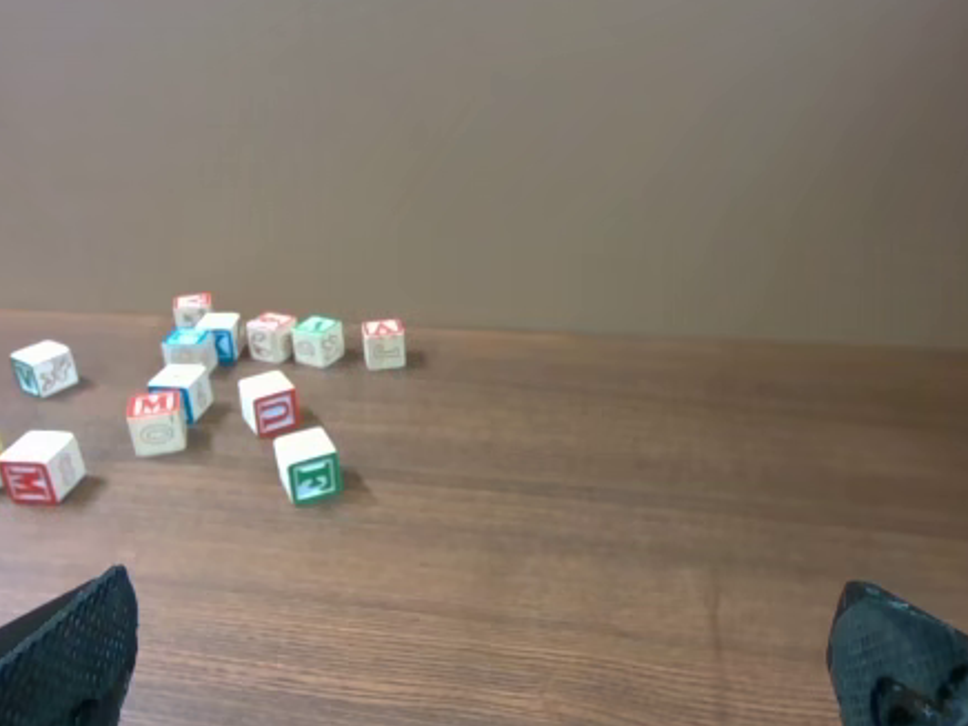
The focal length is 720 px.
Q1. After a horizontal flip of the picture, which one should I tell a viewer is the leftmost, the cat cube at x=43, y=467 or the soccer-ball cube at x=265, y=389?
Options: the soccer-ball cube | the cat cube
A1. the soccer-ball cube

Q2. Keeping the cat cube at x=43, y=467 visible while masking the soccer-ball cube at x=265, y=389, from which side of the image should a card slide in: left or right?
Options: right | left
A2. right

